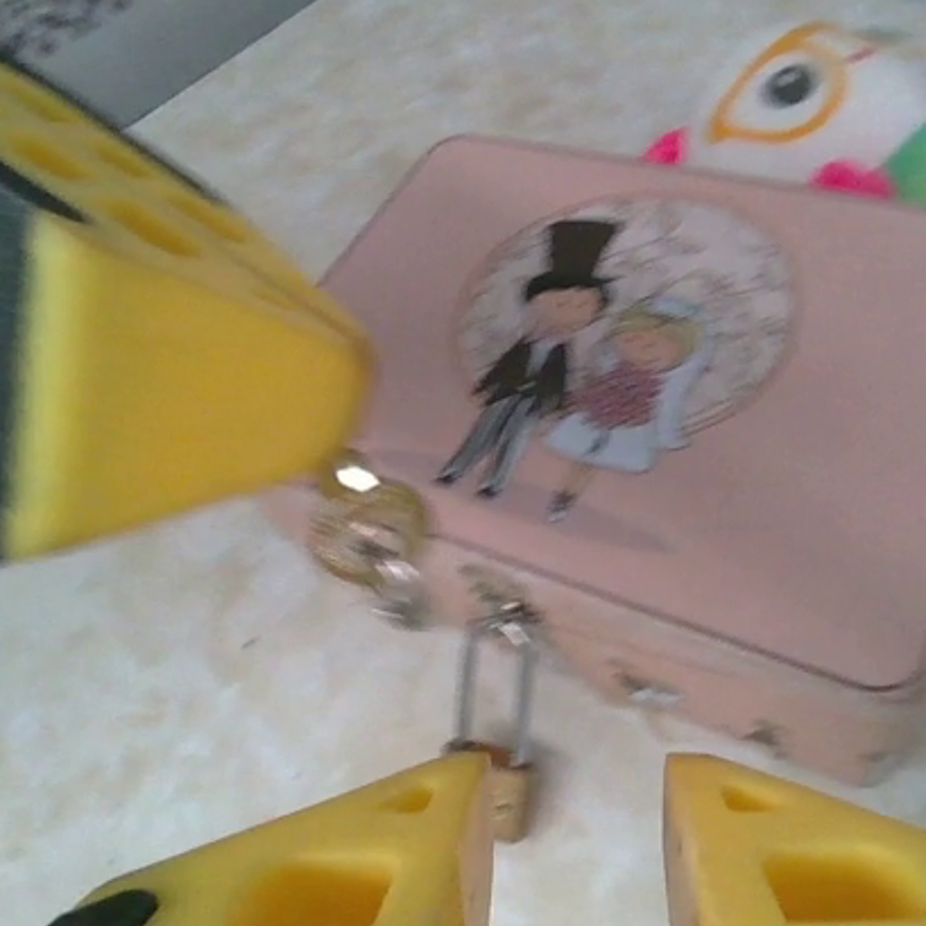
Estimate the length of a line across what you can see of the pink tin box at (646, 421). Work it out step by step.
Physical span ~ 18.6 cm
Opposite edges: (575, 668), (719, 174)
Span in pixels = sqrt((719 - 575)**2 + (668 - 174)**2) = 515 px
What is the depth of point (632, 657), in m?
0.267
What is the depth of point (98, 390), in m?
0.085
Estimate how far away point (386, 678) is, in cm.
33.3
